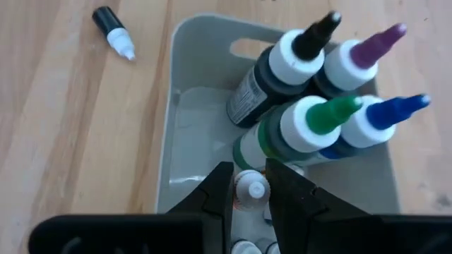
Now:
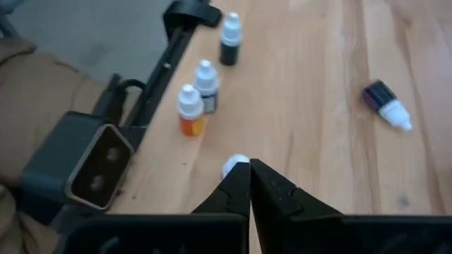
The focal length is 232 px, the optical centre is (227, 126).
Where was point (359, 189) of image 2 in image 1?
[67, 121]
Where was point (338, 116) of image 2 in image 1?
[66, 48]
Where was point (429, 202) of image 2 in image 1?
[140, 124]
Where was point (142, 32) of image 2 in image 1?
out of view
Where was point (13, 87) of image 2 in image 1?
out of view
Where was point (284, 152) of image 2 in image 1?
out of view
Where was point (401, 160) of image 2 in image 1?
[125, 89]
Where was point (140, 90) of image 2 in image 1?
out of view
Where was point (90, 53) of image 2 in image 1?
out of view
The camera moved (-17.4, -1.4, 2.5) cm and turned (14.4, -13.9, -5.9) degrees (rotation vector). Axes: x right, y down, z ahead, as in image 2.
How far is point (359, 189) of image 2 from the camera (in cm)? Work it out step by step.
Same point in image 1: (67, 121)
Lens distortion: small
Corrected for the turn = (67, 121) rotated by (-14.4, 13.9, 5.9) degrees = (136, 165)
Parallax in x = 136 − 359 = -223 px
Pixels from centre = 136 − 227 = -91 px
Depth = (focal length × move right − pixels from centre × move ahead) ÷ parallax = (232 × (-17.4) − (-91) × 2.5) ÷ (-223) = (-4036.8 − (-227.5)) ÷ (-223) = -3809.3 ÷ (-223) = 17.1 cm
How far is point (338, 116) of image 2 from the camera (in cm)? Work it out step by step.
Same point in image 1: (66, 48)
Lens distortion: small
Corrected for the turn = (66, 48) rotated by (-14.4, 13.9, 5.9) degrees = (149, 104)
Parallax in x = 149 − 338 = -189 px
Pixels from centre = 149 − 227 = -78 px
Depth = (focal length × move right − pixels from centre × move ahead) ÷ parallax = (232 × (-17.4) − (-78) × 2.5) ÷ (-189) = (-4036.8 − (-195)) ÷ (-189) = -3841.8 ÷ (-189) = 20.3 cm
